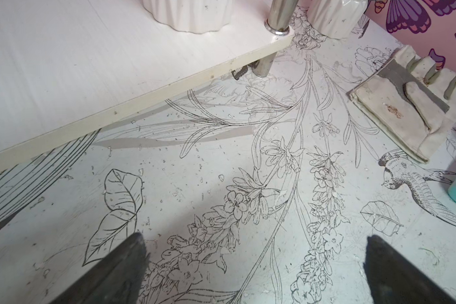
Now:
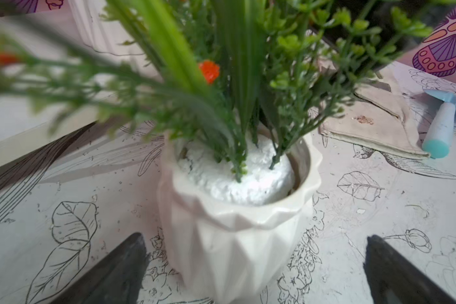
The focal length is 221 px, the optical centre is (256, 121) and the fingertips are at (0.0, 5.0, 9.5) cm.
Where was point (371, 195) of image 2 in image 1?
[390, 230]
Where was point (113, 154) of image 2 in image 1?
[158, 128]
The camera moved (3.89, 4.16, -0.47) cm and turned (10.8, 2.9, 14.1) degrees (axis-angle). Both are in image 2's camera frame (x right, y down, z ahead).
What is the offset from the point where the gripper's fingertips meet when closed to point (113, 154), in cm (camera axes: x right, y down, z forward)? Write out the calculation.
Match in image 1: (158, 128)
Lens distortion: small
Without the rotation = (158, 128) rotated by (-10.8, -2.9, -14.1) degrees = (151, 198)
Parallax in y = 198 - 154 = 44 px
Pixels from centre = 198 - 121 = 77 px
Depth = (focal length * move down - pixels from centre * move ahead) / parallax = (221 * 4.16 - 77 * (-0.47)) / 44 = (919.36 - (-36.19)) / 44 = 955.55 / 44 = 21.7 cm
Right of the camera: about -14.0 cm
Down from the camera: about 3.0 cm
Offset = (right, down, depth) - fingertips = (-14.0, 3.0, 21.7) - (0.0, 5.0, 9.5) = (-14.0, -2.0, 12.2) cm
Would the fingertips close on that exact spot? no
